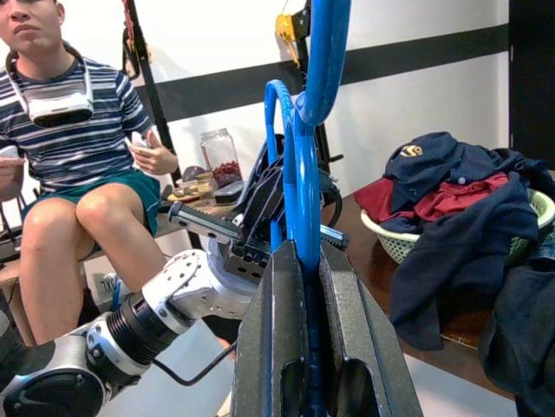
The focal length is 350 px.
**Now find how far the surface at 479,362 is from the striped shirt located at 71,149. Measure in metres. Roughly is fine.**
Approximately 1.19 metres.

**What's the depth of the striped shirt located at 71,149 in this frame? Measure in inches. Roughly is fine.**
Approximately 43 inches.

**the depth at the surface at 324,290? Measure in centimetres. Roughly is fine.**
Approximately 8 centimetres.

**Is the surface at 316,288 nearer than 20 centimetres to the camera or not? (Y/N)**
Y.

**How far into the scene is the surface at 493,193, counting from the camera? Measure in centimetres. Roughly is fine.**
Approximately 46 centimetres.

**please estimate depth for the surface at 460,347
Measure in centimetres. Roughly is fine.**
Approximately 43 centimetres.

